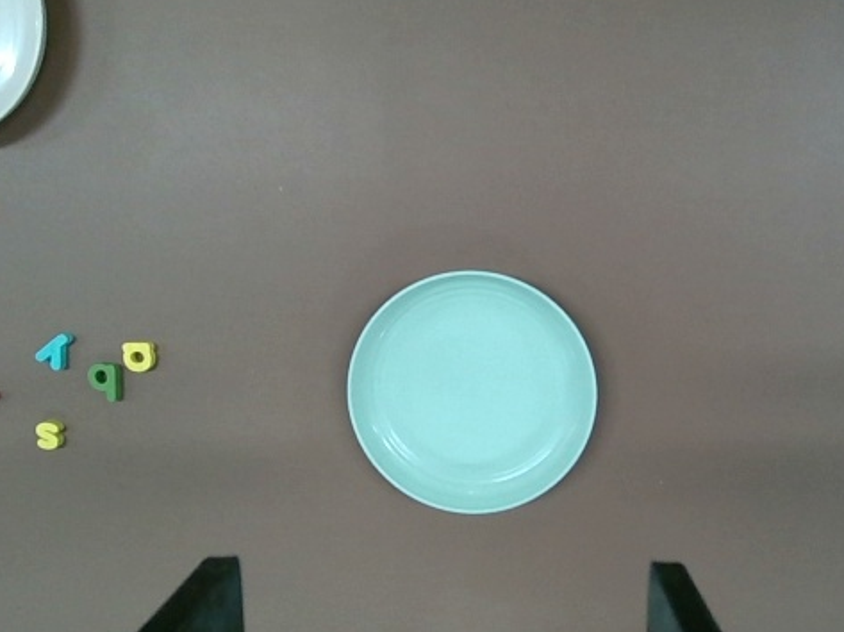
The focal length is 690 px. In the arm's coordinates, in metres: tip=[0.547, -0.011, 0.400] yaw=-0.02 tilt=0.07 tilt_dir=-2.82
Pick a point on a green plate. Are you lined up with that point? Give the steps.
Green plate: pixel (471, 393)
Going straight down, the gripper lands at: (511, 331)
Gap right in the picture ≈ -0.033 m
Gap up in the picture ≈ -0.052 m
Picture right, in the arm's axes = (cos(yaw), sin(yaw)) = (cos(-0.02), sin(-0.02)) = (1.000, -0.020)
Picture up, in the arm's axes = (-sin(yaw), cos(yaw)) = (0.020, 1.000)
Move = gap right × picture right + gap up × picture up = -0.033 × (1.000, -0.020) + (-0.052) × (0.020, 1.000) = (-0.034, -0.051) m
Target = tip + move = (0.547, -0.011) + (-0.034, -0.051) = (0.513, -0.062) m
Length of the move = √((-0.034)² + (-0.051)²) = 0.061 m
Lined up (within 0.02 m)? 0.061 ≥ 0.02, so no
